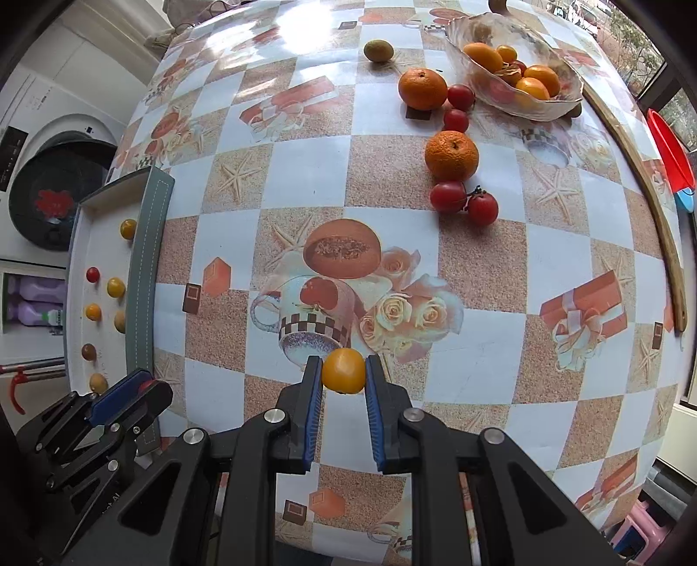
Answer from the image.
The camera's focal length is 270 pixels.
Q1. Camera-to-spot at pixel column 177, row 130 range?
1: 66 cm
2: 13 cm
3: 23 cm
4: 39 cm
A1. 3

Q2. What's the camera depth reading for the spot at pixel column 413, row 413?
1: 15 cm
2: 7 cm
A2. 2

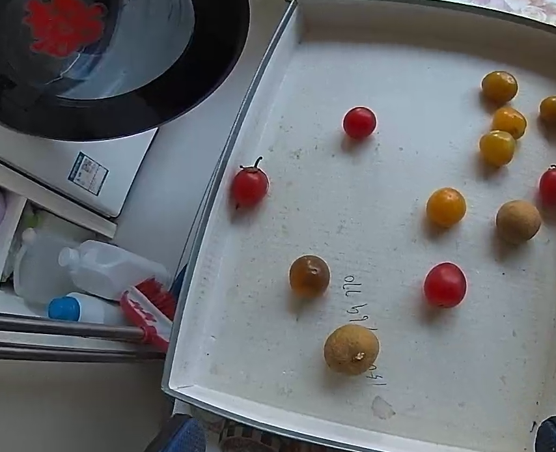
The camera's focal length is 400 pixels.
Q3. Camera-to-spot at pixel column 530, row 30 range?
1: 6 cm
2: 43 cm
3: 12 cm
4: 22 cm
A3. 4

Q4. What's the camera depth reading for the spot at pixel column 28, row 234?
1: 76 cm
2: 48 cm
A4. 1

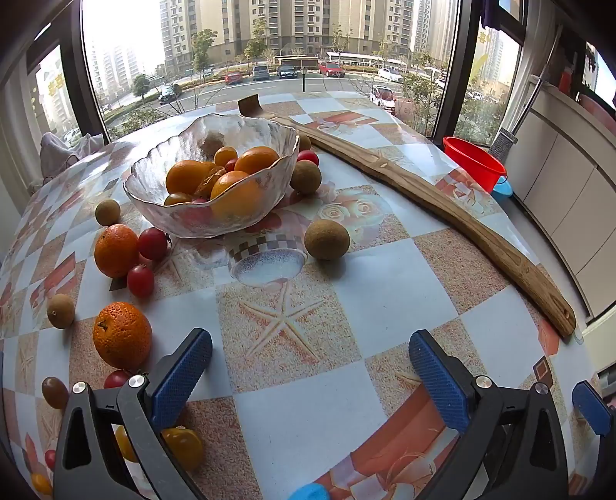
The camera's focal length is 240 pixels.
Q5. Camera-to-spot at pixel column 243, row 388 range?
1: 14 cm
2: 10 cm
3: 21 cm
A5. 2

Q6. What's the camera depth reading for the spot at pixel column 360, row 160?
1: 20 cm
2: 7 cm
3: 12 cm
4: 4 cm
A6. 1

